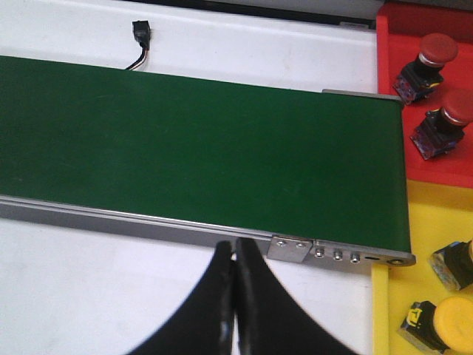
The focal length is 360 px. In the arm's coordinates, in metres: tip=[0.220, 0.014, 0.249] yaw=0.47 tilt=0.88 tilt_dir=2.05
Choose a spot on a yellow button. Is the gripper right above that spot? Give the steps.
Yellow button: pixel (455, 325)
Going straight down, the gripper lands at: (247, 329)
Gap right in the image ≈ 0.145 m
Gap up in the image ≈ 0.000 m
Image right, in the arm's axes = (cos(yaw), sin(yaw)) = (cos(0.47), sin(0.47)) = (0.892, 0.453)
Image up, in the arm's axes = (-sin(yaw), cos(yaw)) = (-0.453, 0.892)
Move = gap right * image right + gap up * image up = 0.145 * (0.892, 0.453) + 0.000 * (-0.453, 0.892) = (0.129, 0.066) m
New position = tip + move = (0.220, 0.014) + (0.129, 0.066) = (0.349, 0.080) m
Distance to move = sqrt(0.129^2 + 0.066^2) = 0.145 m
Lined up (within 0.02 m)? 0.145 >= 0.02, so no
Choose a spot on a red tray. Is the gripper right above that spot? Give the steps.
Red tray: pixel (444, 167)
Going straight down, the gripper lands at: (247, 329)
Gap right in the image ≈ 0.215 m
Gap up in the image ≈ 0.163 m
Image right, in the arm's axes = (cos(yaw), sin(yaw)) = (cos(0.47), sin(0.47)) = (0.892, 0.453)
Image up, in the arm's axes = (-sin(yaw), cos(yaw)) = (-0.453, 0.892)
Move = gap right * image right + gap up * image up = 0.215 * (0.892, 0.453) + 0.163 * (-0.453, 0.892) = (0.118, 0.243) m
New position = tip + move = (0.220, 0.014) + (0.118, 0.243) = (0.338, 0.257) m
Distance to move = sqrt(0.118^2 + 0.243^2) = 0.270 m
Lined up (within 0.02 m)? 0.270 >= 0.02, so no
